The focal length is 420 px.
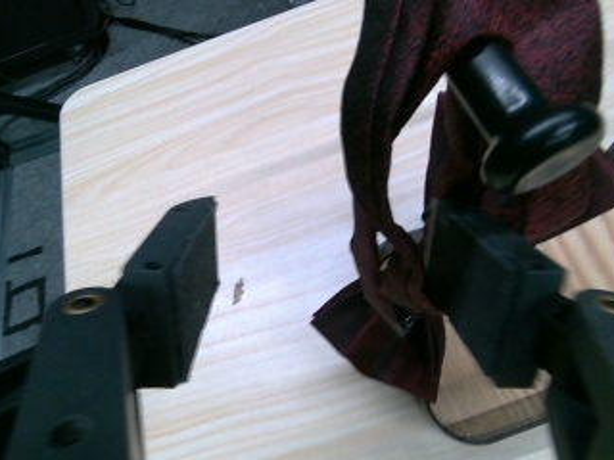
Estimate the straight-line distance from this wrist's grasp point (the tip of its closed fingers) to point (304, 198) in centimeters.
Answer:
15.4

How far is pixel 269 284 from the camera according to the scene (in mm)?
244

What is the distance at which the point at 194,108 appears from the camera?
1.021 ft

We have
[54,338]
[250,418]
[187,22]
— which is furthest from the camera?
[187,22]

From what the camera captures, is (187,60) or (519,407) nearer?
(519,407)

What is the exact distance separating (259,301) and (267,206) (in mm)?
62

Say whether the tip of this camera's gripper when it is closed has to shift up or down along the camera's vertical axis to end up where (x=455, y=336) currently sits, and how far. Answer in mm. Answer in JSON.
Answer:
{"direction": "down", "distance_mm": 51}

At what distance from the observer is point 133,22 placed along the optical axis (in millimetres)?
1340

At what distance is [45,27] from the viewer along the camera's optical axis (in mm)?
1155

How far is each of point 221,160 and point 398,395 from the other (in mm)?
185

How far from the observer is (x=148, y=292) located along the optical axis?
0.248ft

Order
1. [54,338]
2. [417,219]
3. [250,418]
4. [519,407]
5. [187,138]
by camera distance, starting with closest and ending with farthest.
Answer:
[54,338]
[519,407]
[250,418]
[417,219]
[187,138]

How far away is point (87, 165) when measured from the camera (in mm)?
306

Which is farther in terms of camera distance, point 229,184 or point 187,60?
point 187,60

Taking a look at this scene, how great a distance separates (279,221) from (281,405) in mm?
107

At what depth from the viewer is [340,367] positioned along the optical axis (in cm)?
21.9

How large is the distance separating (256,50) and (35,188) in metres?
1.058

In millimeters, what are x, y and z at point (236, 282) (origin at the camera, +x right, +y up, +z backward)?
(-42, -32, -248)

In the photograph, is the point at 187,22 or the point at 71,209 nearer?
the point at 71,209

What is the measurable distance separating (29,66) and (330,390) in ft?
4.680

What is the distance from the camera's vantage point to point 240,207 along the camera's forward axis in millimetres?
269

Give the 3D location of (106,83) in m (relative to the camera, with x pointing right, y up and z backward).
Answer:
(-0.167, 0.122, -0.340)

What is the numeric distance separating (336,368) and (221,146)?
16.9cm

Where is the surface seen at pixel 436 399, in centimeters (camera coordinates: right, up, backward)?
(5.9, -7.8, -19.2)

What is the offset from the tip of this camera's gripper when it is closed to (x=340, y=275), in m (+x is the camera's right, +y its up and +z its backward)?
(0.012, -0.024, -0.128)

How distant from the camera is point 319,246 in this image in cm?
24.9

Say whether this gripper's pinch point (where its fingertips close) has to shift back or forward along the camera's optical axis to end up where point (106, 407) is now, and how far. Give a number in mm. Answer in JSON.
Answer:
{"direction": "back", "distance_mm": 59}
